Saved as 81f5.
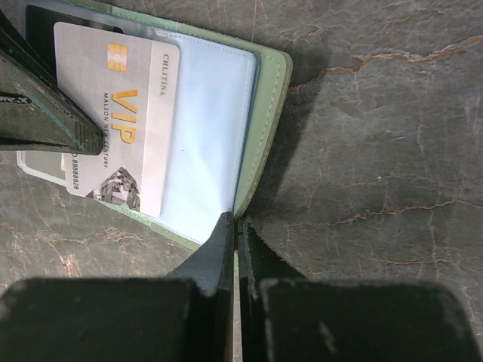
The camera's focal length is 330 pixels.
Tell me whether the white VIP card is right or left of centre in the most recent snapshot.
Left.
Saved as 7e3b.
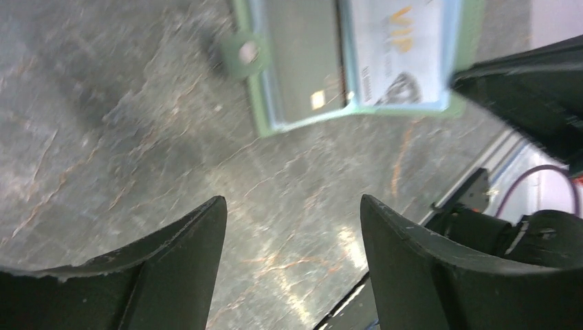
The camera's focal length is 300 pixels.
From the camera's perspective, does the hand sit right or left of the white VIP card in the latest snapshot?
Left.
